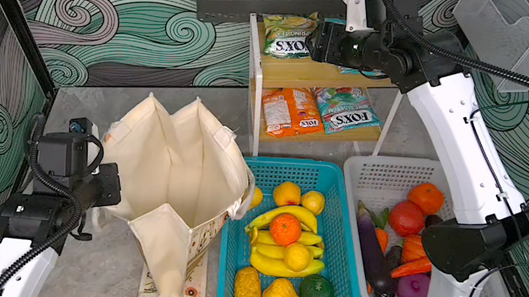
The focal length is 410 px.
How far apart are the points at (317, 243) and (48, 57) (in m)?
0.904
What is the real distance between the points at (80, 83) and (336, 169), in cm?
81.6
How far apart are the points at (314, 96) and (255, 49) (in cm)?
23.0
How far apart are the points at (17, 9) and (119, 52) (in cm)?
27.8
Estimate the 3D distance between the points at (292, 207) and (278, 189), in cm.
6.2
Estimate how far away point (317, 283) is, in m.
0.806
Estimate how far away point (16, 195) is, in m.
0.503
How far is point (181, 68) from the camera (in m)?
1.229
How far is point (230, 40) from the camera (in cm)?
114.6
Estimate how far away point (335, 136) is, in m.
0.911
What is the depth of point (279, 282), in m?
0.806
